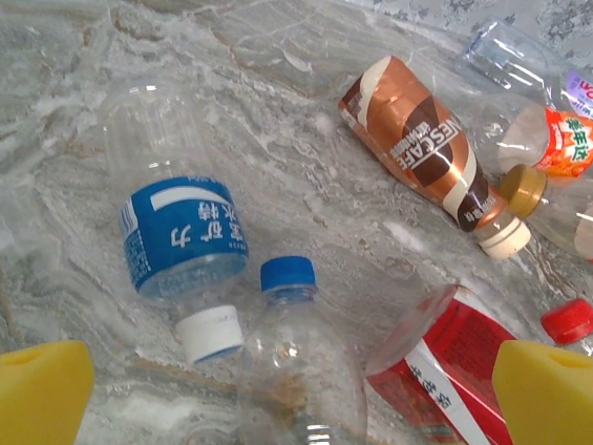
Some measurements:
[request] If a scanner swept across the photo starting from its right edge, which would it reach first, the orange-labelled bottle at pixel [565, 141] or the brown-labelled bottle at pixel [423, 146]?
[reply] the orange-labelled bottle
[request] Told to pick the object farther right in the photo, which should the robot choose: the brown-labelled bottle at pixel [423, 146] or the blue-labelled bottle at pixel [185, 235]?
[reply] the brown-labelled bottle
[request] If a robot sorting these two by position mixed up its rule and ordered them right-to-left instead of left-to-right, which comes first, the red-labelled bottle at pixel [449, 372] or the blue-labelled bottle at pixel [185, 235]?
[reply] the red-labelled bottle
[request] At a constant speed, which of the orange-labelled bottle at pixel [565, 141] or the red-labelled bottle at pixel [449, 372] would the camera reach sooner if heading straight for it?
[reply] the red-labelled bottle
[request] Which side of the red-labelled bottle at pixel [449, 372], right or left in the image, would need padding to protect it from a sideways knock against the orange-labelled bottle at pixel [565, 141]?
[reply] right
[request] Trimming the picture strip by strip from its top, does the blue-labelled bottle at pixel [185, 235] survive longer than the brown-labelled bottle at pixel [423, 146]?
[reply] yes
